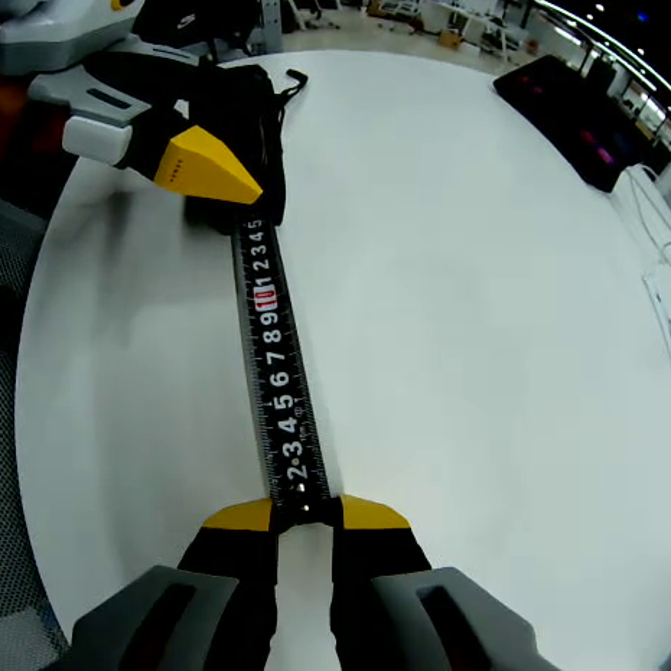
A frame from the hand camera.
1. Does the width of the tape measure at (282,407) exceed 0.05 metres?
No
